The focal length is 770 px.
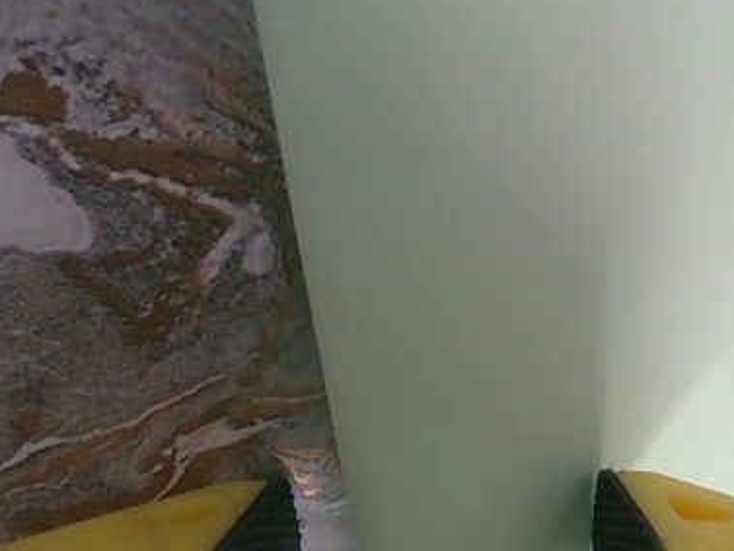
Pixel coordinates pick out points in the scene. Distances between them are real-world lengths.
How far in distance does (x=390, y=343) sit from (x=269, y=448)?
0.061ft

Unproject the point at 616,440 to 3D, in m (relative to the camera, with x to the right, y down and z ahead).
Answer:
(0.036, 0.024, 0.108)

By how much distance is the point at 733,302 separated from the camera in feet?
0.361

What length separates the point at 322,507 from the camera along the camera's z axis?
0.097 metres

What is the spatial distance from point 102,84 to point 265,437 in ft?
0.141

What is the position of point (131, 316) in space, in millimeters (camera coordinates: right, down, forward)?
(-24, 4, 80)

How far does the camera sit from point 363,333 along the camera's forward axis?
0.293 feet

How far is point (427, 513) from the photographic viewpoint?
0.102 m

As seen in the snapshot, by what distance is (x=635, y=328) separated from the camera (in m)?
0.102

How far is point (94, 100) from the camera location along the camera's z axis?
72 mm

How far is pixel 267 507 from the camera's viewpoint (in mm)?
88

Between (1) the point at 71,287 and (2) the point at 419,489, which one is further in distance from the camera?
(2) the point at 419,489

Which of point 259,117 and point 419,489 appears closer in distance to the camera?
point 259,117

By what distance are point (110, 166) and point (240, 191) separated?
0.50 inches

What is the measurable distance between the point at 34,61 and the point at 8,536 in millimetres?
49

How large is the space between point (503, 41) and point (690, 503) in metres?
0.053

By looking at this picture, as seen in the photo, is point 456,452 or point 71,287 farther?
point 456,452

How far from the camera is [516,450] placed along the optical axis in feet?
0.331

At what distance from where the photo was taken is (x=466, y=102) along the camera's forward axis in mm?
82

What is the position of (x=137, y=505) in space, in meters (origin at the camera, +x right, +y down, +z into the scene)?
(-0.025, 0.025, 0.088)
